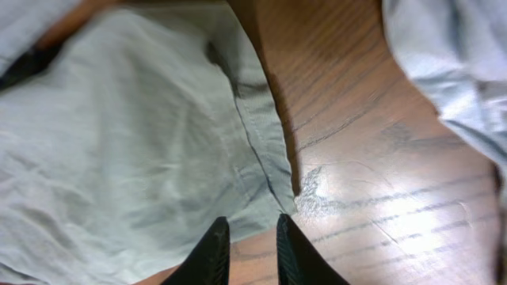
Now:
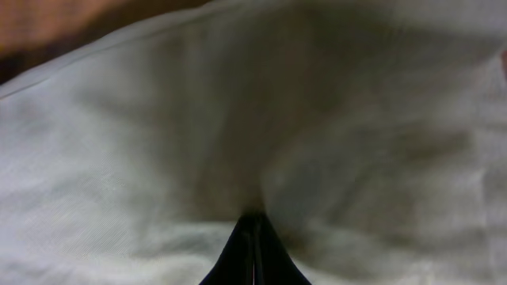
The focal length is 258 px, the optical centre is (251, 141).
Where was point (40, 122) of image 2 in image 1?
[115, 48]
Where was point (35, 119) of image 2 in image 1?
[112, 47]
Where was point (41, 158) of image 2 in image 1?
[116, 70]
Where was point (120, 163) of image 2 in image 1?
[162, 66]
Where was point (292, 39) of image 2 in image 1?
out of view
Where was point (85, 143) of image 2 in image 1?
[142, 57]
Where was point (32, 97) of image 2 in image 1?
[110, 34]
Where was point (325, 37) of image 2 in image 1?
out of view
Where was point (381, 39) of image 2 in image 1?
out of view
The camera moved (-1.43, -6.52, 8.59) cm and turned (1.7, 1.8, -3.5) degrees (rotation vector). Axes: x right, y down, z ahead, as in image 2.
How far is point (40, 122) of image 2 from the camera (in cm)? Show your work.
In image 1: (115, 48)
Lens distortion: small
With the camera's turn undone = (115, 48) rotated by (-1.7, -1.8, 3.5) degrees = (112, 47)
Shift in y = 47 − 122 = -75 px
Pixels from centre = 47 − 141 = -94 px
Depth = (focal length × move down − pixels from centre × move ahead) / shift = (258 × (-6.52) − (-94) × 8.59) / (-75) = (-1682.16 − (-807.46)) / (-75) = -874.7 / (-75) = 11.7 cm
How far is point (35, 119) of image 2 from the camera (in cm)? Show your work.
In image 1: (112, 47)
Lens distortion: small
With the camera's turn undone = (112, 47) rotated by (-1.7, -1.8, 3.5) degrees = (109, 45)
Shift in x = 109 − 35 = 74 px
Pixels from centre = 109 − 251 = -142 px
Depth = (focal length × move right − pixels from centre × move ahead) / shift = (258 × (-1.43) − (-142) × 8.59) / 74 = (-368.94 − (-1219.78)) / 74 = 850.84 / 74 = 11.5 cm
